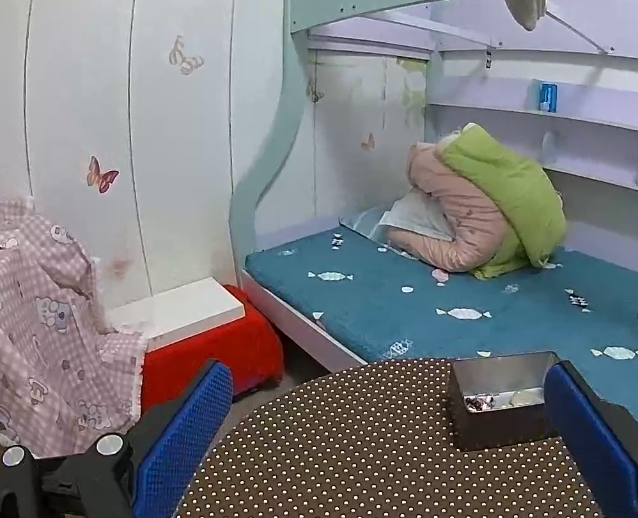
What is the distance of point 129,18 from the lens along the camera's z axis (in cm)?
107.4

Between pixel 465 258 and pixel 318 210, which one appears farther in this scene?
pixel 318 210

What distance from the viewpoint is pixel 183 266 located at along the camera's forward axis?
1.51 metres

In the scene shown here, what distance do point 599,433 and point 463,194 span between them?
1.40 meters

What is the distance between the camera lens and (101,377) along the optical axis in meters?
0.97

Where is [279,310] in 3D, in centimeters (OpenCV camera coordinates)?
(-14.3, 18.2, 139.9)

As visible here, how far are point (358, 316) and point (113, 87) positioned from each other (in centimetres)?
115.1

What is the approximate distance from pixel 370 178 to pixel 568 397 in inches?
74.95

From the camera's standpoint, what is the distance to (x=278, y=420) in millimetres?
462

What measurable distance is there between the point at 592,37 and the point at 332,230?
1.43 meters

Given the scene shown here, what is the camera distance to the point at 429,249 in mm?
1479

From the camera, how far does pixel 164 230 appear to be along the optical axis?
1.43m

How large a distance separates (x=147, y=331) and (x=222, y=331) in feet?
0.86

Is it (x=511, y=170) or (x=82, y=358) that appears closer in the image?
(x=82, y=358)

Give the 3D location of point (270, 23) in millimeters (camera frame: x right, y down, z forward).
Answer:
(-235, -940, 1371)

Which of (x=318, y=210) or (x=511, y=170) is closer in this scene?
(x=511, y=170)

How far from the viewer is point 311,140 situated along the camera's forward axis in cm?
166.9

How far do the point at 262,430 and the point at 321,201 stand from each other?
1440mm

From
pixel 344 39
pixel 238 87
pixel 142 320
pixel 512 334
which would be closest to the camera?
pixel 512 334

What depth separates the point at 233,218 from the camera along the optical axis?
1.56m

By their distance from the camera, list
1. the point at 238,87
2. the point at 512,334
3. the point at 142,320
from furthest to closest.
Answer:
1. the point at 238,87
2. the point at 142,320
3. the point at 512,334

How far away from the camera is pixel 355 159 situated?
6.018 ft

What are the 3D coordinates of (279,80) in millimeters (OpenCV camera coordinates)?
(-183, -727, 1495)
